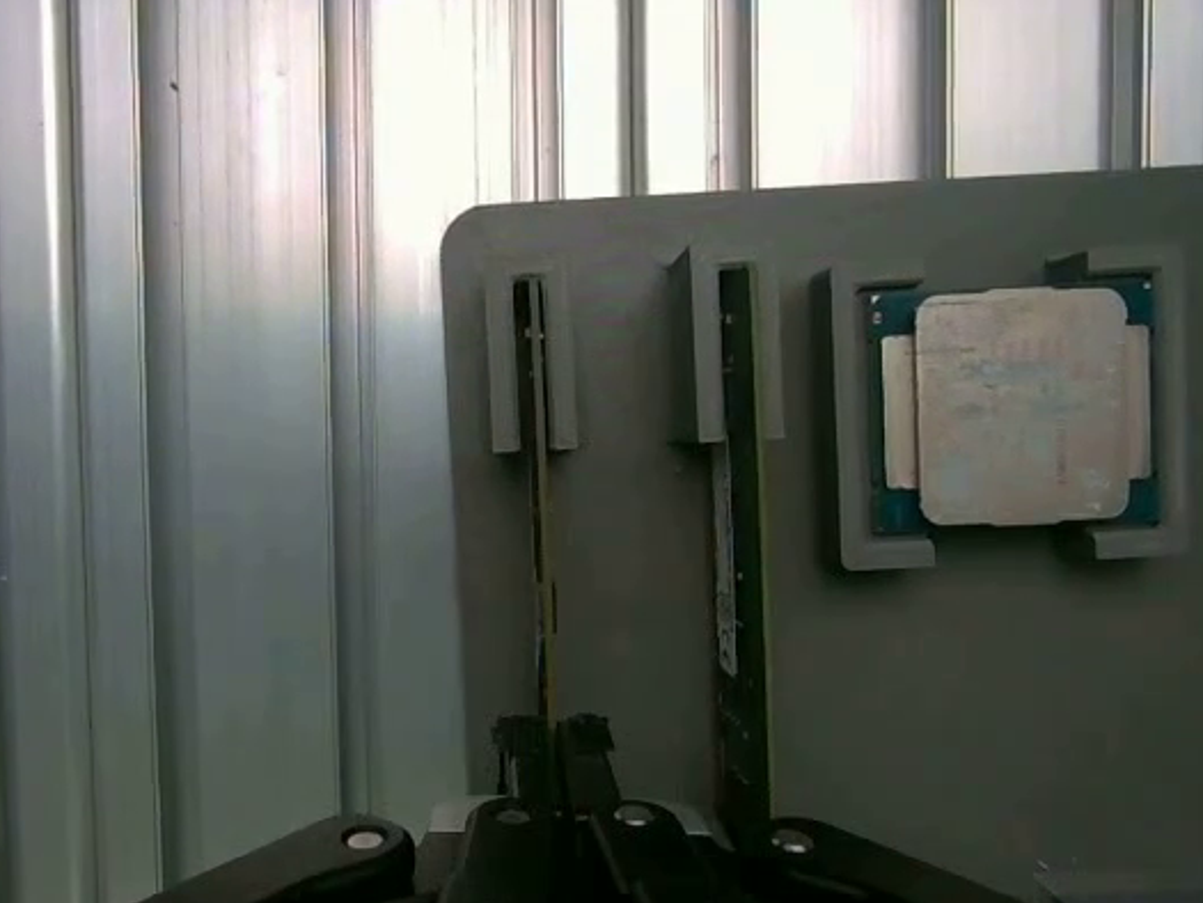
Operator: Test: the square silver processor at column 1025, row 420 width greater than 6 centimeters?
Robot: nope
